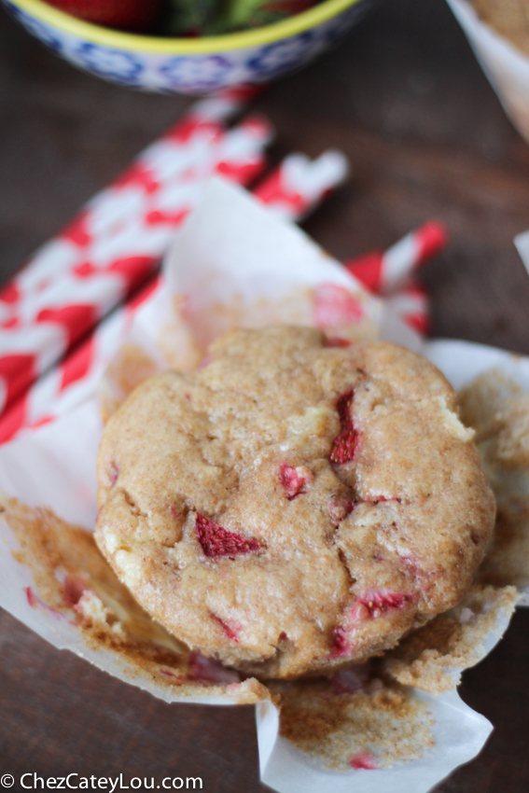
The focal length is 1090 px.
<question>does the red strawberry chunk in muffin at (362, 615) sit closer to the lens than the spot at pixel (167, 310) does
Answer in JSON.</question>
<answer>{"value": true}</answer>
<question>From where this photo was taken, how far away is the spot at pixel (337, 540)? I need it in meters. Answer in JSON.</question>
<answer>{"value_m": 0.198}</answer>
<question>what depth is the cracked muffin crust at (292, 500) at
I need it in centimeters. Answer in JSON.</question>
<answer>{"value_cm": 20.1}</answer>
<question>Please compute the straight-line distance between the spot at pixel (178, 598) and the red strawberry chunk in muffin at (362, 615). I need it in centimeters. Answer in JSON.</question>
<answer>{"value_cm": 3.3}</answer>
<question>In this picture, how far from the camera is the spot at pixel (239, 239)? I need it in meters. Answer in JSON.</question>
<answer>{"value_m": 0.249}</answer>
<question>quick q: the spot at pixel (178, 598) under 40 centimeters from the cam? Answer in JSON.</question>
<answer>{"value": true}</answer>
